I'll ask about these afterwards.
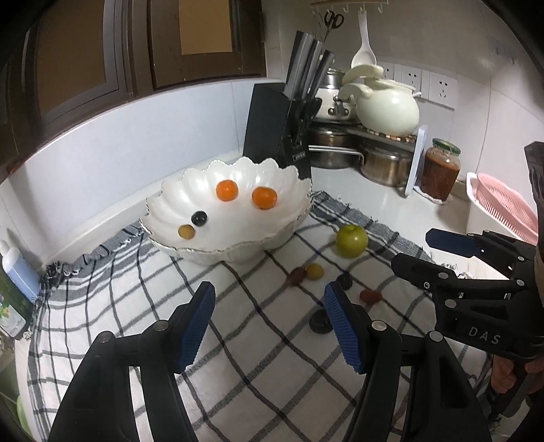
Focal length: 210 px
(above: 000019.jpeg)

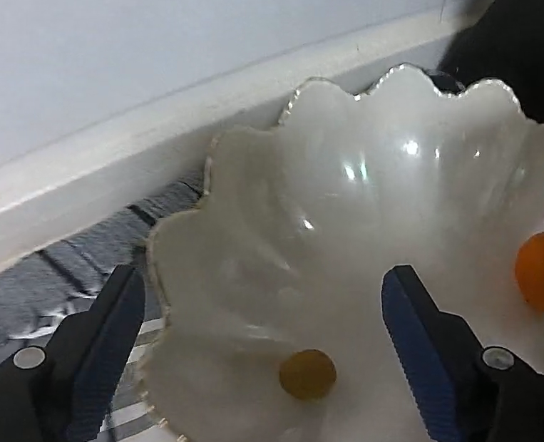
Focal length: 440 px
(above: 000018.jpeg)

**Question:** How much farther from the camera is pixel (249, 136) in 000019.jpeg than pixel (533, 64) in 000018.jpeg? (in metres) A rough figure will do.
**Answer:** 0.20 meters

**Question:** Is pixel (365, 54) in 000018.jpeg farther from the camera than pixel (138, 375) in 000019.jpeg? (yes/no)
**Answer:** Yes

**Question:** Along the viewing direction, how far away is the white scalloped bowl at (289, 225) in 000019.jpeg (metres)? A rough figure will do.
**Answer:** 0.24 meters

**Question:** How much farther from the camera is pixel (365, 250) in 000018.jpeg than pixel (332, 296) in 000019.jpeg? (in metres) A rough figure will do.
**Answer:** 0.15 meters

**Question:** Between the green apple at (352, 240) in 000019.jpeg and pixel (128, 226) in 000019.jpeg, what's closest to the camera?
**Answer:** The green apple at (352, 240) in 000019.jpeg

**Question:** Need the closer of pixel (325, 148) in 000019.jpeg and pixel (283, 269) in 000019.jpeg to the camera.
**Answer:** Pixel (283, 269) in 000019.jpeg

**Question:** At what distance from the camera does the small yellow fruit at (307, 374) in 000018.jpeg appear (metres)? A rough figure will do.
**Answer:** 0.19 meters

